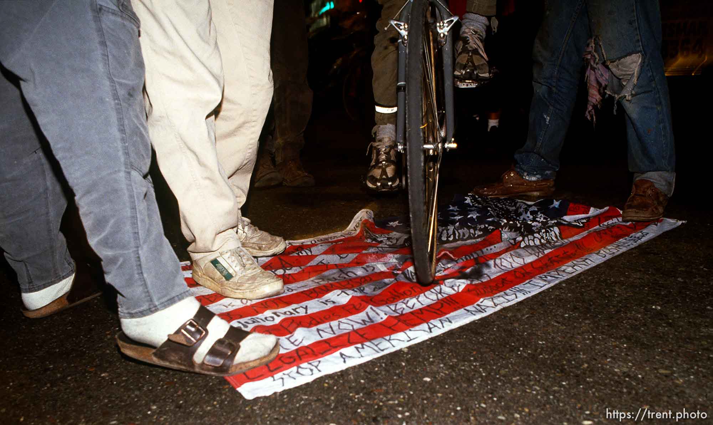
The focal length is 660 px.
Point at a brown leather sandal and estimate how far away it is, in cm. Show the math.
Pixel: (190, 344)
Endpoints: (116, 341), (277, 353)
Size in pixels = sqrt((277 - 116)**2 + (353 - 341)**2) = 161 px
True size ~ 27.8 cm
Depth = focal length * true size / size in pixels = 660 * 27.8 / 161 = 114.0 cm
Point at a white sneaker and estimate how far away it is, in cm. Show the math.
Pixel: (235, 275)
Endpoints: (192, 264), (282, 287)
Size in pixels = sqrt((282 - 192)**2 + (287 - 264)**2) = 93 px
True size ~ 20.0 cm
Depth = focal length * true size / size in pixels = 660 * 20.0 / 93 = 141.9 cm
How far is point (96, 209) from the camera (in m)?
1.066
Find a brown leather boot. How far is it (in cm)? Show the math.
Pixel: (516, 187)
Endpoints: (470, 191), (554, 186)
Size in pixels = sqrt((554 - 470)**2 + (191 - 186)**2) = 84 px
True size ~ 27.2 cm
Depth = focal length * true size / size in pixels = 660 * 27.2 / 84 = 213.7 cm
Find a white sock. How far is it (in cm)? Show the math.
Pixel: (179, 316)
Endpoints: (120, 319), (273, 345)
Size in pixels = sqrt((273 - 120)**2 + (345 - 319)**2) = 155 px
True size ~ 26.5 cm
Depth = focal length * true size / size in pixels = 660 * 26.5 / 155 = 112.8 cm
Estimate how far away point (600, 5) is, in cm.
178.9
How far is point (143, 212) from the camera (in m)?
1.100
